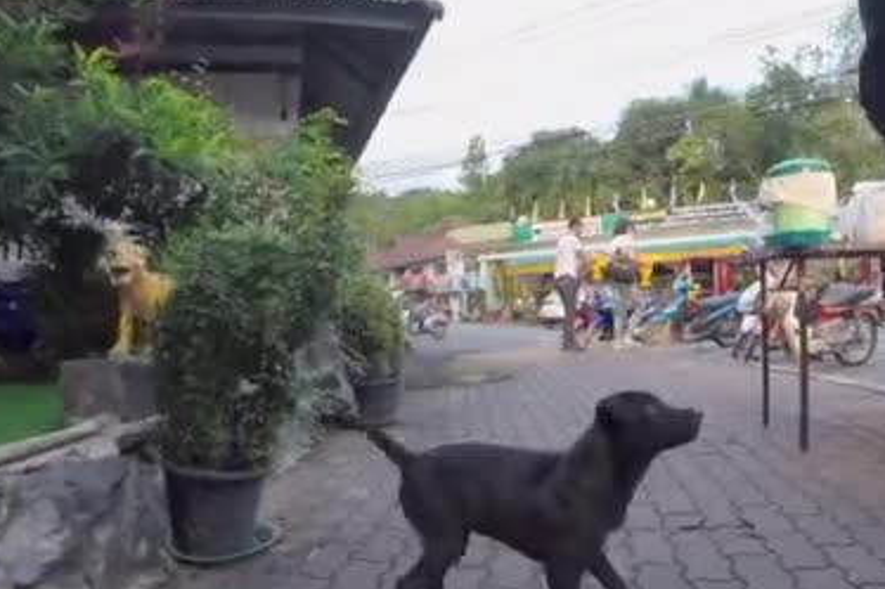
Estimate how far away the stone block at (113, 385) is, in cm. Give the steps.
Opposite edges: (59, 388), (156, 388)
Physical size ≈ 32.6 cm
Size in pixels = 156 − 59 = 97 px
Focal length ≈ 970 px
Depth = focal length × physical size / size in pixels = 970 × 32.6 / 97 = 326.0 cm
